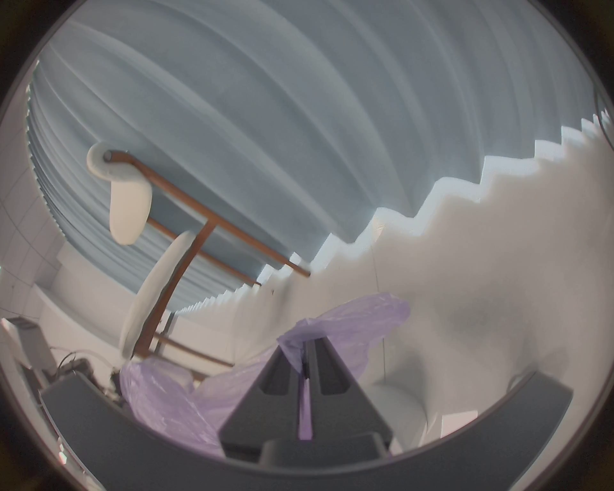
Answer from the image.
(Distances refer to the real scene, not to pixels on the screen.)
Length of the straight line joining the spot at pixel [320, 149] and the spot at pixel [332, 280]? Roughly 397 mm
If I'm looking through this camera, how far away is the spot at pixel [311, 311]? Roughly 530 mm
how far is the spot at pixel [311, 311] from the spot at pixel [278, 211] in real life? Roughly 344 mm
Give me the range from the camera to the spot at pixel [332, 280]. Roughly 546 mm
